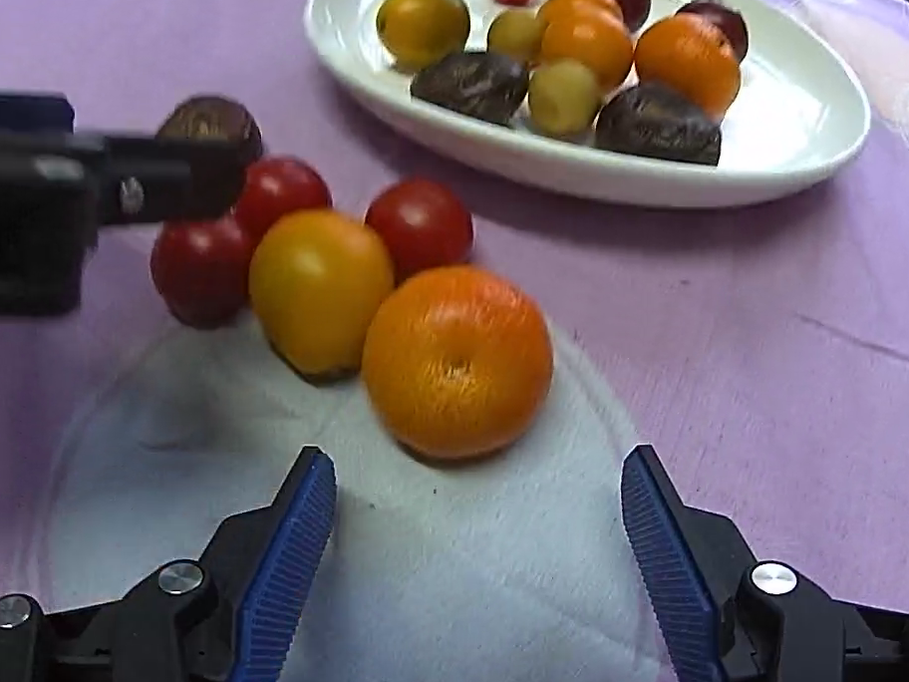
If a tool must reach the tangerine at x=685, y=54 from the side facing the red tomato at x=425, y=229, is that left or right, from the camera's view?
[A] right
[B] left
[B]
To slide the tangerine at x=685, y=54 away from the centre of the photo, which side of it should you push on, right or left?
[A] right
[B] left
[B]
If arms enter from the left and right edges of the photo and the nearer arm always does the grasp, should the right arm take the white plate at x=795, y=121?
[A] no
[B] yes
[B]
